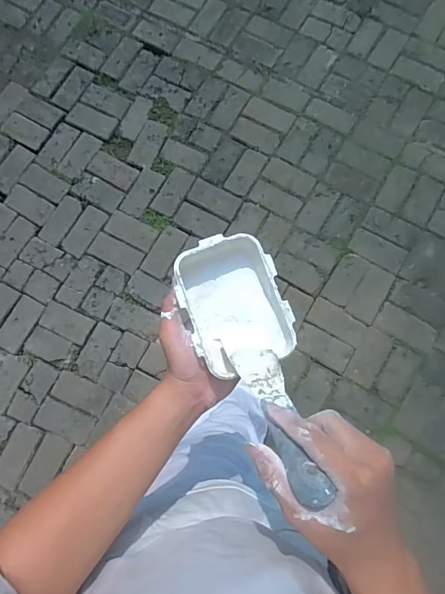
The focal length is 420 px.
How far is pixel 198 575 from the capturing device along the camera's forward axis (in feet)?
0.946

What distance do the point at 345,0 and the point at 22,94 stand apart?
1398 mm

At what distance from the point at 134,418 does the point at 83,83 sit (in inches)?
66.51

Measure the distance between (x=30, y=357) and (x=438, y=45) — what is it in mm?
1997

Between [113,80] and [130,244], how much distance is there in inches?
27.82

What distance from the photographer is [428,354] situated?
1422mm

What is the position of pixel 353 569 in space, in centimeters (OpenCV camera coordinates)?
(9.7, 20.1, 31.0)

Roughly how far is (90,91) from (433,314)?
1.570m

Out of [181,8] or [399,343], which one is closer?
[399,343]

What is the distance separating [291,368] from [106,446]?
3.512ft

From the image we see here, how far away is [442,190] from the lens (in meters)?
1.561

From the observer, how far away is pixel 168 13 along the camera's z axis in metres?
1.762

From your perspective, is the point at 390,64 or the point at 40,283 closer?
the point at 40,283

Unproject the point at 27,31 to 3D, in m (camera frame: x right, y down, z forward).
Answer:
(-0.815, -1.109, 1.754)

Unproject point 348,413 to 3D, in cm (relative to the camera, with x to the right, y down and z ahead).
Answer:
(41.6, 38.4, 138.3)

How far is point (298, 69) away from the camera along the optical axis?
170.5cm

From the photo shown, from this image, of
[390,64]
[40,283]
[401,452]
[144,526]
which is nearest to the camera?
[144,526]

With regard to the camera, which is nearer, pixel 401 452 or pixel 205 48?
pixel 401 452

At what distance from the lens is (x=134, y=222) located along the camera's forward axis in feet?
5.178

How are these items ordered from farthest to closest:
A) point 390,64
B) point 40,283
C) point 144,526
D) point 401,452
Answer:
point 390,64 > point 40,283 > point 401,452 > point 144,526

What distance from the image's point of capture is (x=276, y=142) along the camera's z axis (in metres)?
1.619

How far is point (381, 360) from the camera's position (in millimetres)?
1425

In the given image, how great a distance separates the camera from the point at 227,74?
66.68 inches
